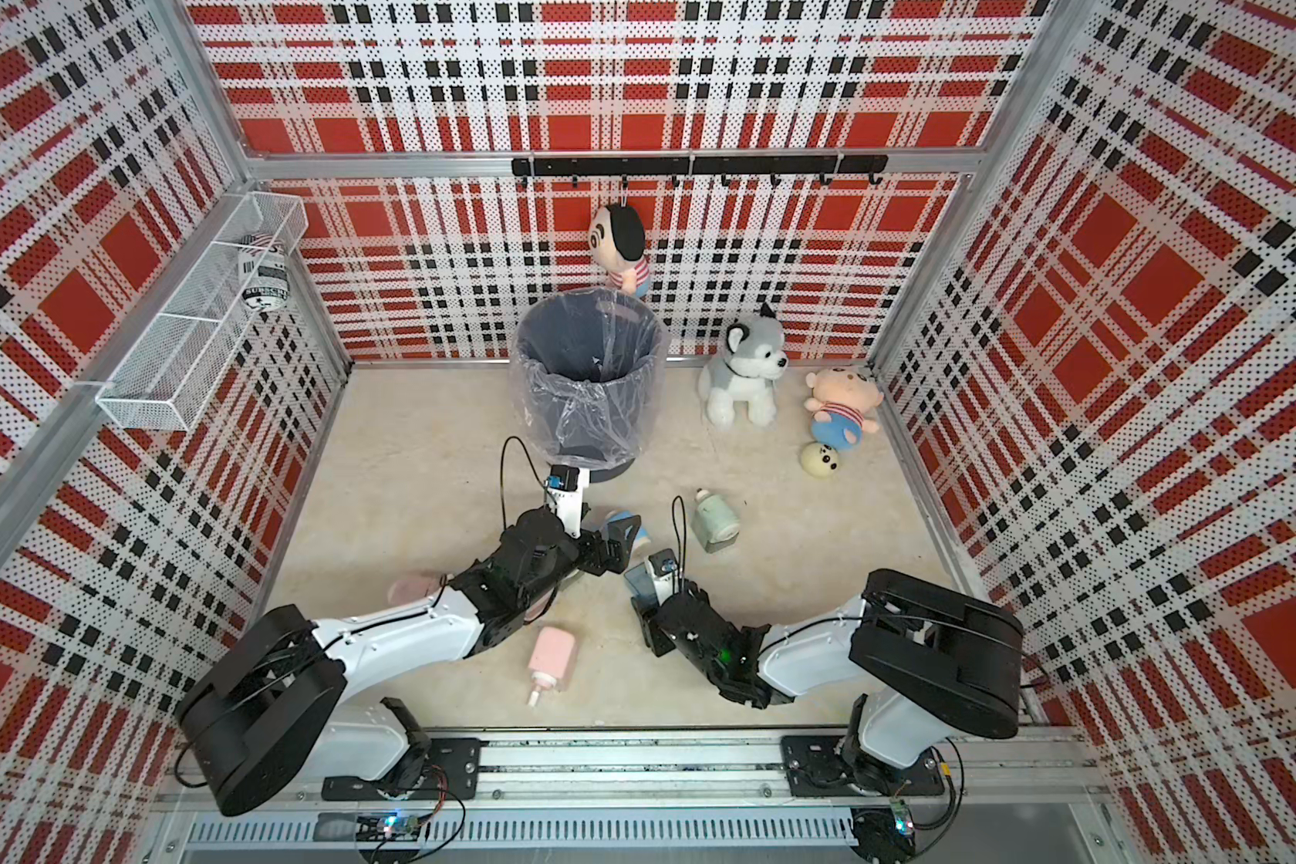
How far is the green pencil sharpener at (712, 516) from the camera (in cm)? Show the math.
Opposite edges: (698, 488), (726, 545)
Physical size ~ 10.1 cm
Size in pixels = sqrt((726 - 698)**2 + (545 - 488)**2) = 64 px
Focal length ~ 560 px
Distance = focal length * physical size / size in pixels = 560 * 10.1 / 64 = 88.4 cm
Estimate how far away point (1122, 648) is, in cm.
71.6
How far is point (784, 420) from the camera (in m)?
1.140
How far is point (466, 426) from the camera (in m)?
1.152
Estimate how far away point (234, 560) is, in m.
0.906
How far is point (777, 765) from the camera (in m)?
0.761
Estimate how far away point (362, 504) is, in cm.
102.6
